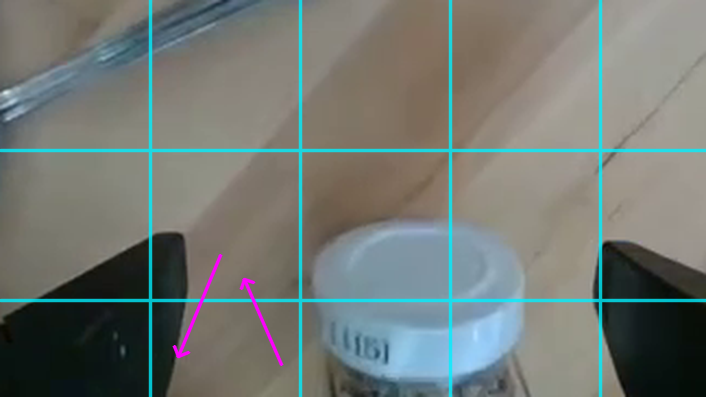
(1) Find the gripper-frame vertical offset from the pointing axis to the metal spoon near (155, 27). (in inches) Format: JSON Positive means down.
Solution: {"down_in": -1.1}
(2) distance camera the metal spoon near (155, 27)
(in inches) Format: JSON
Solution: {"answer_in": 5.9}
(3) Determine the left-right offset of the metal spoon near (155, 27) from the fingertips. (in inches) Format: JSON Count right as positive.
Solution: {"right_in": -1.9}
